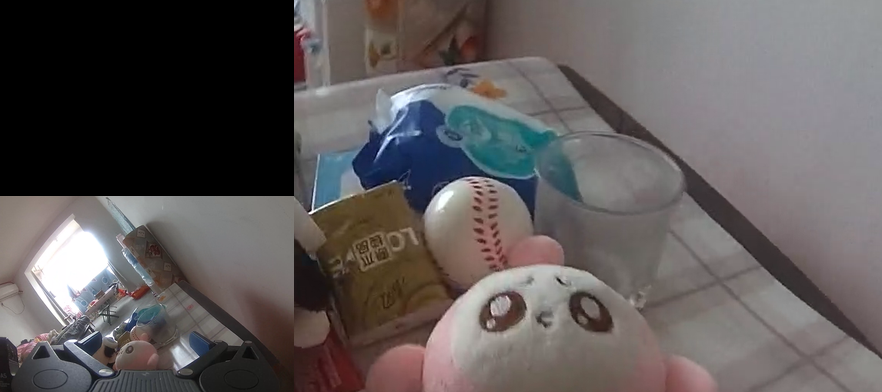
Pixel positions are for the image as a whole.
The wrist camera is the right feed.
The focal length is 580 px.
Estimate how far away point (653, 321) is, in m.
0.310
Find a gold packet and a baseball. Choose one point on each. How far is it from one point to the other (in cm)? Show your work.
Gold packet: pixel (379, 262), depth ≈ 26.8 cm
Baseball: pixel (479, 227), depth ≈ 27.3 cm
Offset across the image ≈ 5.1 cm
Depth offset = 27.3 − 26.8 = 0.5 cm
Distance = √(offset across the image² + depth offset²) = √(5.1² + 0.5²) = 5.1 cm
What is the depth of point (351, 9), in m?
0.914
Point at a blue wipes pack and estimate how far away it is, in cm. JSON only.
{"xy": [448, 138], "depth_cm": 31.7}
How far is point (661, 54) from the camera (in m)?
0.612
